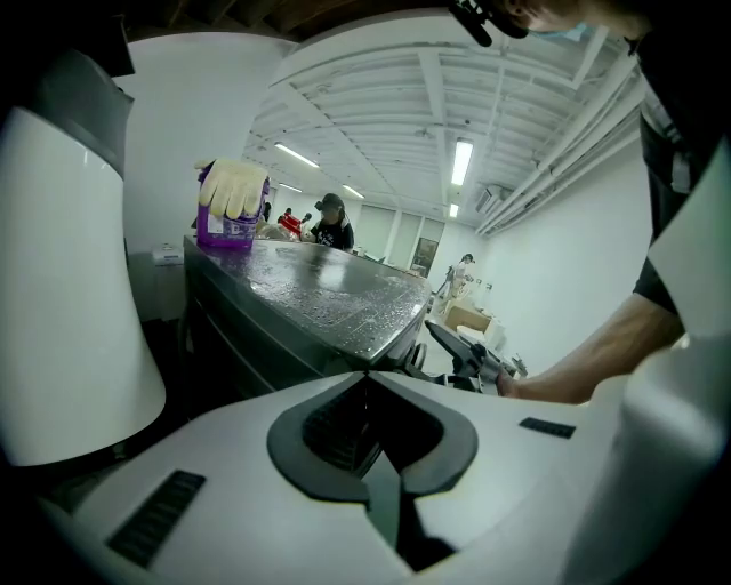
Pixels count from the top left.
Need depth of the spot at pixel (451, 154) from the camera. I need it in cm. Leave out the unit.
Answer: 195
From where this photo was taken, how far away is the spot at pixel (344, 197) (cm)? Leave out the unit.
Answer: 479
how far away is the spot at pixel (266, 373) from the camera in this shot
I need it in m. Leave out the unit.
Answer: 0.18
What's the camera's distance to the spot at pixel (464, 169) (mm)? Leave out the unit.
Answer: 1865
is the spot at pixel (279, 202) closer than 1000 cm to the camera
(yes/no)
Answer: yes
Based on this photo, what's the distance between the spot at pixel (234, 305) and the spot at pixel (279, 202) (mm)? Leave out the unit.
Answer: 5841
